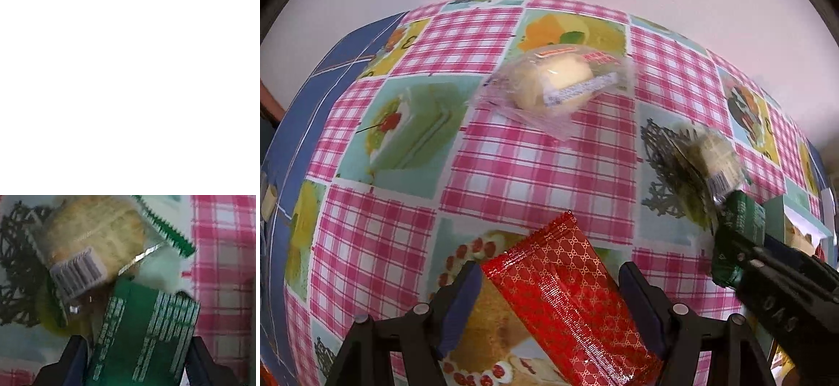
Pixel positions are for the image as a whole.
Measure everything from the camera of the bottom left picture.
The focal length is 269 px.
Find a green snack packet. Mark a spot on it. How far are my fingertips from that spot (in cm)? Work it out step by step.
Where the fingertips would meet: pixel (135, 344), depth ≈ 12.9 cm
Green snack packet: pixel (137, 361), depth ≈ 9.8 cm
Forward = object depth - fingertip depth = 9.8 - 12.9 = -3.1 cm
Right of the fingertips ≈ 0.1 cm
Down from the fingertips ≈ -0.2 cm
Total distance = √(forward² + right² + down²) = √((-3.1)² + 0.1² + (-0.2)²) = 3.1 cm
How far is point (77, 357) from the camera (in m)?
0.092
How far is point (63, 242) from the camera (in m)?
0.133
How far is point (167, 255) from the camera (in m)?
0.153
